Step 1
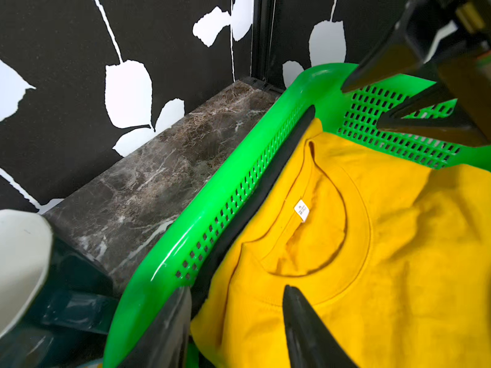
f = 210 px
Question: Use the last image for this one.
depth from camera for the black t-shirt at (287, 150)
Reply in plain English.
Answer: I'd estimate 8.4in.

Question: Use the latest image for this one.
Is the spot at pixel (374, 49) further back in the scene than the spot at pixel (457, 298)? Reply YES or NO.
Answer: NO

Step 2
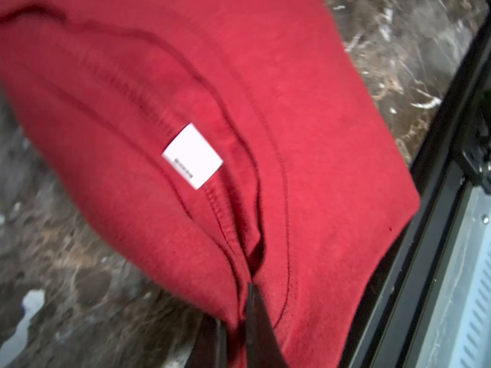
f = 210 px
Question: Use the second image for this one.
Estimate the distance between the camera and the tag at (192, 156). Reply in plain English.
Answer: Roughly 4.0in from the viewpoint.

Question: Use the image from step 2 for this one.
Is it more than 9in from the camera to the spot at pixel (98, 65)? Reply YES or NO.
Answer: NO

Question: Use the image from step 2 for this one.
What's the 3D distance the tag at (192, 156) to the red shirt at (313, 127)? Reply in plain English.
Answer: Close to 3.3in.

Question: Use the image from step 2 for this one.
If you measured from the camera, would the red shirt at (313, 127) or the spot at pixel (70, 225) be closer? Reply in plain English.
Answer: The spot at pixel (70, 225).

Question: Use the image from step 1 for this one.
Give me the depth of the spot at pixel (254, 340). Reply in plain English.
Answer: Approximately 5.7in.

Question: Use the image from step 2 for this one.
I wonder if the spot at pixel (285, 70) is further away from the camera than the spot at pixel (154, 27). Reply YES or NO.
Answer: YES

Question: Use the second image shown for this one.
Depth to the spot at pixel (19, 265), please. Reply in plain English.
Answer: 3.5in from the camera.

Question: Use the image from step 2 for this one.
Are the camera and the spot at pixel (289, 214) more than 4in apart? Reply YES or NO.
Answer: YES

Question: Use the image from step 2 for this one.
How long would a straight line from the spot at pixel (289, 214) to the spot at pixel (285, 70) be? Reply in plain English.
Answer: ~3.4in

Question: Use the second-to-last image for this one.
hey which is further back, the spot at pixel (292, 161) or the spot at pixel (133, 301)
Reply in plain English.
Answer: The spot at pixel (292, 161) is further.

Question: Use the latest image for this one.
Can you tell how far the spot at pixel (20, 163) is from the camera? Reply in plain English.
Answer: That's 3.6in.

